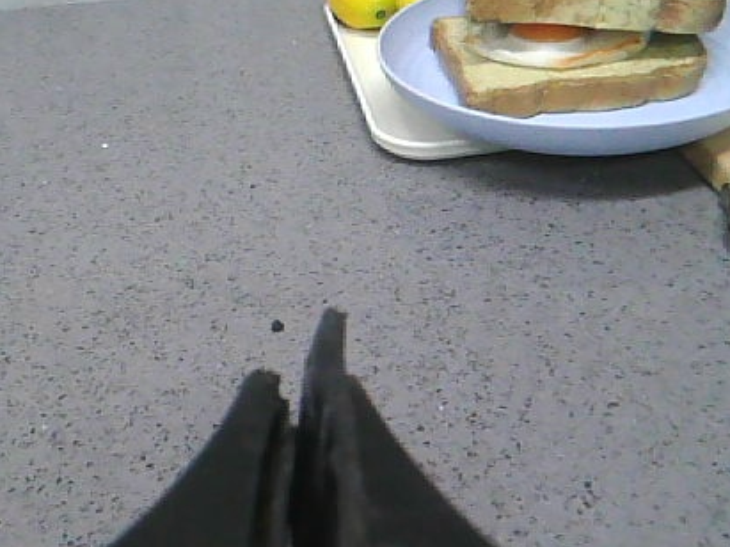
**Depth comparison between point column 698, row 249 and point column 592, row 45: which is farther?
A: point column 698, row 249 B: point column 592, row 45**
B

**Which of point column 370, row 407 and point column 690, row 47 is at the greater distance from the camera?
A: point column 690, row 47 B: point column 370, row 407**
A

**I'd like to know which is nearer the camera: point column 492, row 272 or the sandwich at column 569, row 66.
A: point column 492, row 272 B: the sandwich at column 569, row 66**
A

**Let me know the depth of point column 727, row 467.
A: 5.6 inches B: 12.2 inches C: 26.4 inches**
B

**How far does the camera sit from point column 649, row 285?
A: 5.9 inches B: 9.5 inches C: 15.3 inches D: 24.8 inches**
C

